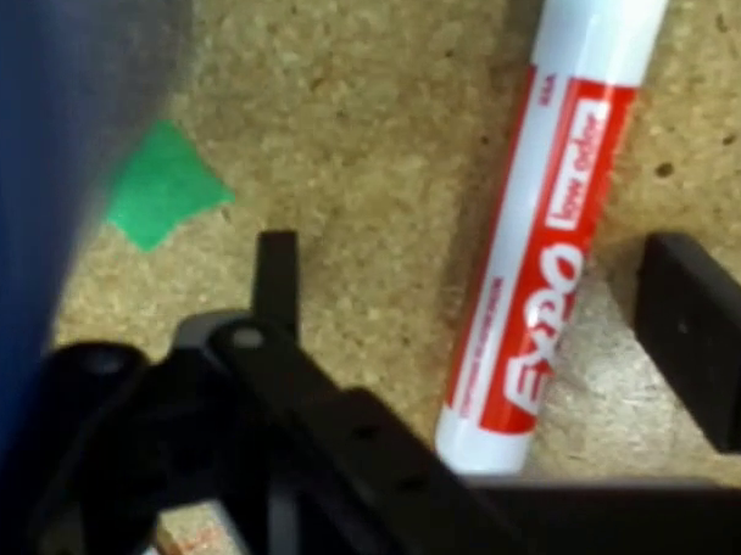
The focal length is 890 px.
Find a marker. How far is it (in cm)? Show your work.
Position in the image: (551, 217)
Edges: (497, 210), (593, 236)
Span in the image = sqrt((593 - 497)^2 + (236 - 210)^2) = 99 px
Real span ≈ 1.6 cm
Depth = focal length * real span / span in the image = 890 * 1.6 / 99 = 14.4 cm
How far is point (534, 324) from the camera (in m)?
0.151
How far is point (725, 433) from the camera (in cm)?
13.2
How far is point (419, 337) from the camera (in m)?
0.172
